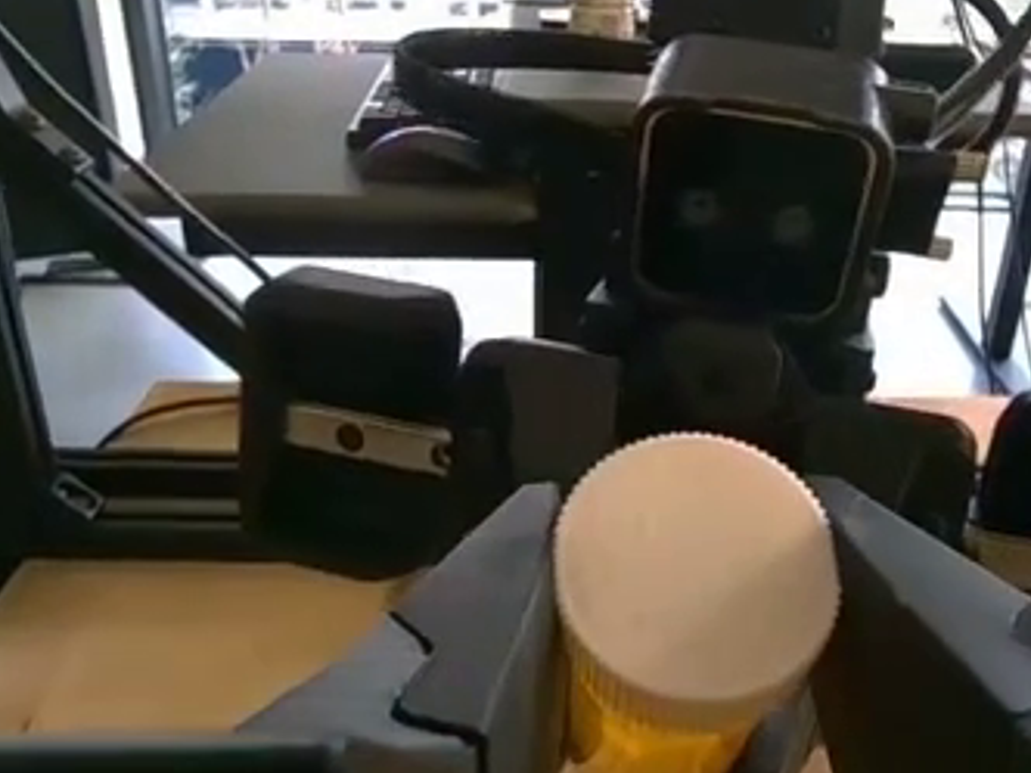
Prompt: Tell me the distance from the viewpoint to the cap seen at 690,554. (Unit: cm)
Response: ~8.7 centimeters.

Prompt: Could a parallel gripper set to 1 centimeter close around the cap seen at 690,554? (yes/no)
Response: No.

